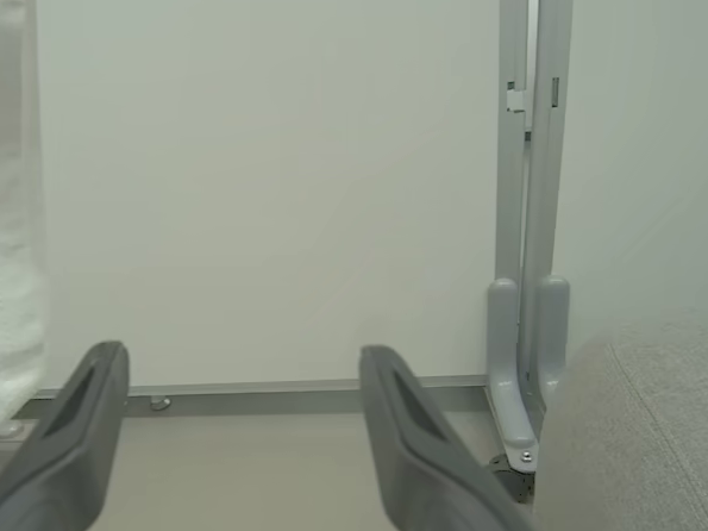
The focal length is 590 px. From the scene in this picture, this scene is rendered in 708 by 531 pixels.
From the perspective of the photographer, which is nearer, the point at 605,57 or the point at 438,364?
the point at 605,57

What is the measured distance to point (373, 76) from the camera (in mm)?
797

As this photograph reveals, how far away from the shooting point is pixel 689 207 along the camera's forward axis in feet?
2.78

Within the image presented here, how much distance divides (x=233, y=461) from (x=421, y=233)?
450 mm

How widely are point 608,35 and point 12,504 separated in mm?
843

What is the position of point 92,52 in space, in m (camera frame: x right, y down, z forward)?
(-0.360, -0.298, 0.774)

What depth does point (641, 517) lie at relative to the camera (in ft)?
1.26

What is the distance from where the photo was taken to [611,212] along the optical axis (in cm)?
85.3

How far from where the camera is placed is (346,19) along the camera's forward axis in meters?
0.77

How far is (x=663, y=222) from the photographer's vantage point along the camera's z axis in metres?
0.86

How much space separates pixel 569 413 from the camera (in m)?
0.53

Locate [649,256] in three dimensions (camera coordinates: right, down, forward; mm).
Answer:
(382, -9, 873)

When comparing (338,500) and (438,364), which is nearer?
(338,500)

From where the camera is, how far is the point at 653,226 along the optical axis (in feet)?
2.82

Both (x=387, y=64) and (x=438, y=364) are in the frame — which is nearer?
(x=387, y=64)

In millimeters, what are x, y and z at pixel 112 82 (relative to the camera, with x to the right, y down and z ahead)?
(-337, -260, 789)

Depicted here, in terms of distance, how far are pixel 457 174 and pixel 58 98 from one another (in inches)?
22.48

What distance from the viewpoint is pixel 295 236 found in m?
0.87

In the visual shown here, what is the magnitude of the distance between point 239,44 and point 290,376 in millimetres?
511

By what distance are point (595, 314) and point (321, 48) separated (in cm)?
52.6

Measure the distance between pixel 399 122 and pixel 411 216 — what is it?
0.13 metres
